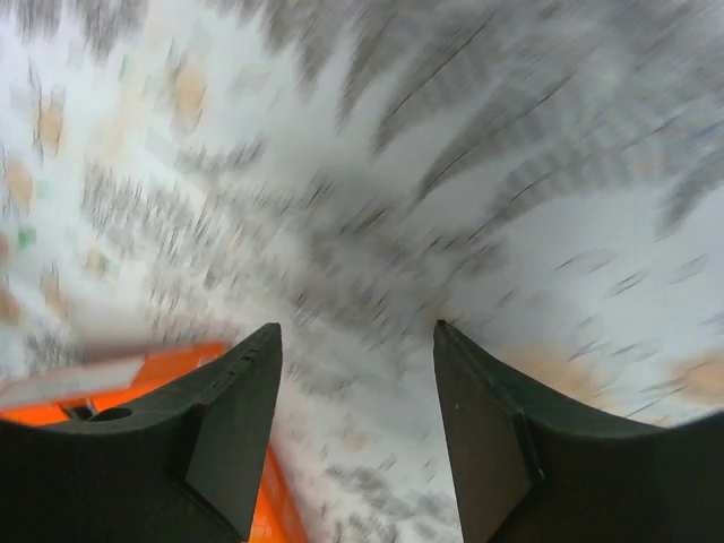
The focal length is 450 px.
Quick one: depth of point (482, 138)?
I'd say 12 centimeters.
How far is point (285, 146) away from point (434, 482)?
15 centimeters or so.
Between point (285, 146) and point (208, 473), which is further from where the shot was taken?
Point (285, 146) is the farther one.
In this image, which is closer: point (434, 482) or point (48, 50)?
Point (48, 50), I think.
